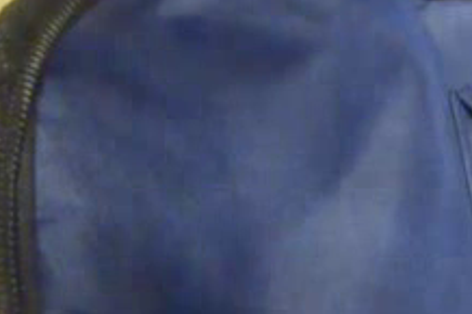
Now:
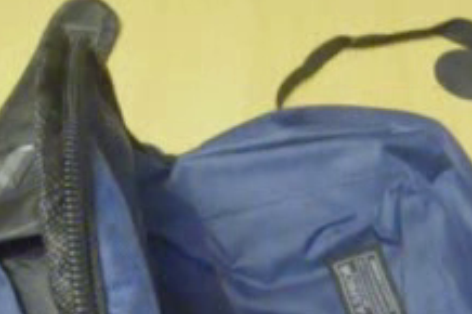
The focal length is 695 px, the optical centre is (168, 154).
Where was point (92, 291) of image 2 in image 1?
moved
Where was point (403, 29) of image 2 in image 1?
out of view
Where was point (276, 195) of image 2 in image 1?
out of view
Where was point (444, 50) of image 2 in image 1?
out of view
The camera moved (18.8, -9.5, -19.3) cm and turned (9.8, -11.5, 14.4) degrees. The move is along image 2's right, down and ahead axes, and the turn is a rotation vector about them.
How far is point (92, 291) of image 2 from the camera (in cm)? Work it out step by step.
Match in image 1: it moved, so can't triangulate
Depth: about 14.4 cm
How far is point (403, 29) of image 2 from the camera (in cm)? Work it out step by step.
Match in image 1: out of view, so can't triangulate
Depth: about 54.4 cm
